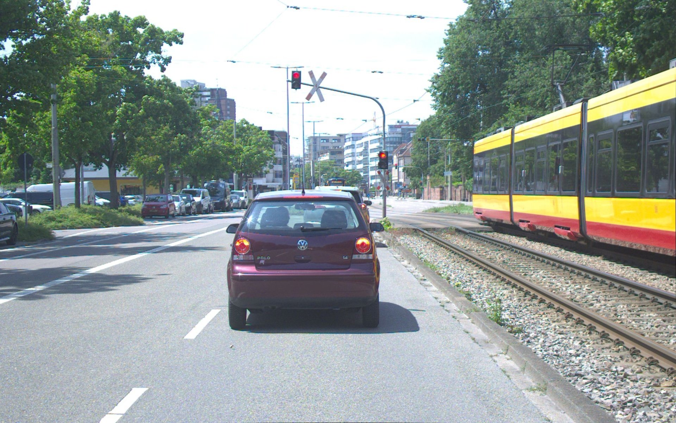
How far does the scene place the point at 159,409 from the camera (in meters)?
8.21

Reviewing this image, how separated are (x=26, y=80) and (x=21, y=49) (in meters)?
4.63

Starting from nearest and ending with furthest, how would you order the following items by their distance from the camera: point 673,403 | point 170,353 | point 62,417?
point 62,417 < point 673,403 < point 170,353

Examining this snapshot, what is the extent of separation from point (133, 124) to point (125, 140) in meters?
1.95

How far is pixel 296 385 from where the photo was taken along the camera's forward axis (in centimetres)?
918

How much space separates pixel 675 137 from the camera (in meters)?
20.2

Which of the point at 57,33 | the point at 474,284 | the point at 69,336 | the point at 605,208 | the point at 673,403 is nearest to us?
the point at 673,403

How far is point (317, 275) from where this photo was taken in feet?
39.5

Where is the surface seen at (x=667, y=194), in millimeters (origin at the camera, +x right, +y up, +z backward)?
(5553, 207, -20226)

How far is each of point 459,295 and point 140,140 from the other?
5544 centimetres

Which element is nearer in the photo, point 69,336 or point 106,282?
point 69,336

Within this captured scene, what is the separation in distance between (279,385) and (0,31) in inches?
1303

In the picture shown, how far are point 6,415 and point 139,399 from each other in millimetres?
944

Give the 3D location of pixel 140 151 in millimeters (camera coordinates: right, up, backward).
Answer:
(-11384, 3208, -70268)

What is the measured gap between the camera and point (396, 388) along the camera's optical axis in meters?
9.09

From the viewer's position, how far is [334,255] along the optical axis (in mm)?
12128

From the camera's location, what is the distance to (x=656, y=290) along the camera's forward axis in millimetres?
16879

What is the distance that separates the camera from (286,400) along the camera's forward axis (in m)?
8.59

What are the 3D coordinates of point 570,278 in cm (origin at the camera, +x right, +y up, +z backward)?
(400, -121, -2058)

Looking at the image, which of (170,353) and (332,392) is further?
(170,353)

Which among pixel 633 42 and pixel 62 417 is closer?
pixel 62 417

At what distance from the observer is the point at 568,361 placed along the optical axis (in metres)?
10.4

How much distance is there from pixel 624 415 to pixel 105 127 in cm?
5336
